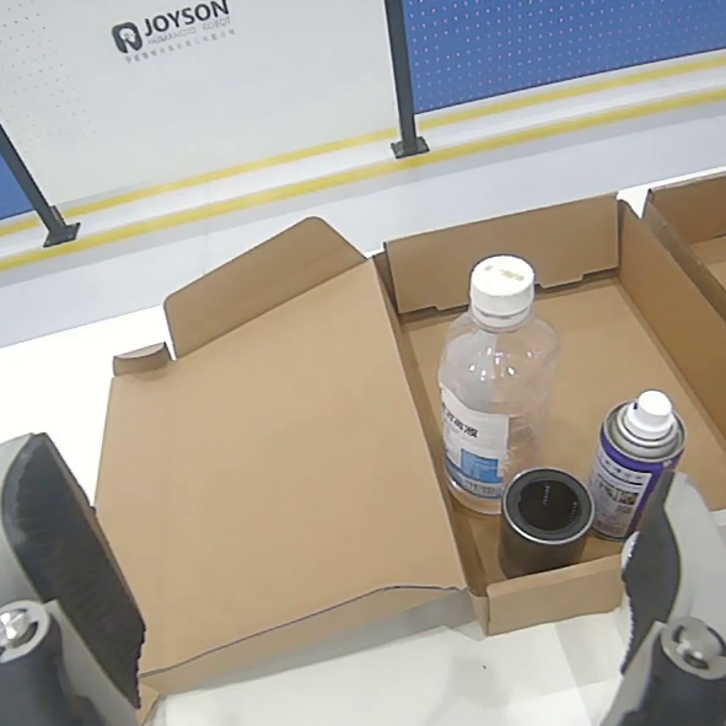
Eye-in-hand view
Prompt: Looking at the picture, what's the actual width of the bottle at column 500, row 356?
Response: 6.1 centimetres, roughly.

Prompt: Measure the width of the black cylinder from the image.
Response: It measures about 4.8 centimetres.

